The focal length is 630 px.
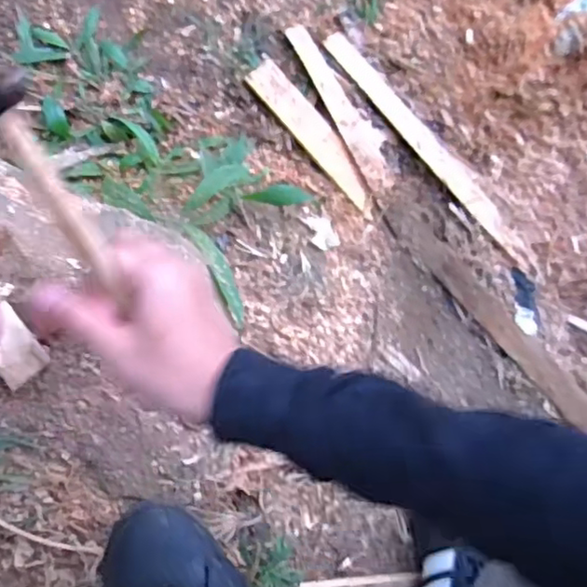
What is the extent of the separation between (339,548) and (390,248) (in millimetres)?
356

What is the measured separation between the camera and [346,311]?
0.73m

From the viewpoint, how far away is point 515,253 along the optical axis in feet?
2.81

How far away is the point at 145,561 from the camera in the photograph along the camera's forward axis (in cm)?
47.0

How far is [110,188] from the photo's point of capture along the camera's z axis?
2.131 ft

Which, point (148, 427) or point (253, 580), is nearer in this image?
point (148, 427)

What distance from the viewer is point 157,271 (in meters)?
0.35

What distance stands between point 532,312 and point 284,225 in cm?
32.1

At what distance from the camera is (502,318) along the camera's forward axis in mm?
812

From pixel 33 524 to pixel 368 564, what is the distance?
31.8cm

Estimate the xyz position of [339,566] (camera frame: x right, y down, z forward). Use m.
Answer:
(0.037, 0.247, 0.604)

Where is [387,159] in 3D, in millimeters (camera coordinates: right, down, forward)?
(115, -175, 852)

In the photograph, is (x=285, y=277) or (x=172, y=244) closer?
(x=172, y=244)

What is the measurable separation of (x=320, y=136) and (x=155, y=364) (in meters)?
0.53

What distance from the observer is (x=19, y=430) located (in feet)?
1.47

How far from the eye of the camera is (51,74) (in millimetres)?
685

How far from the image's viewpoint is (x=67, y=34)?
2.293ft

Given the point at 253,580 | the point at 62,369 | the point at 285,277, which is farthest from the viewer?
the point at 285,277

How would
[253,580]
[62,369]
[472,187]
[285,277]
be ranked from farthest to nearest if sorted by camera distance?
1. [472,187]
2. [285,277]
3. [253,580]
4. [62,369]

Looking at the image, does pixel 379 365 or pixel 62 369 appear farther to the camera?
pixel 379 365

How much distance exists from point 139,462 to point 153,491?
28mm

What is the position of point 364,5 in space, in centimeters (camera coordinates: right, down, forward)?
(9.2, -39.3, 87.9)

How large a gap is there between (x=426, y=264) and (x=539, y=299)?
0.14 m
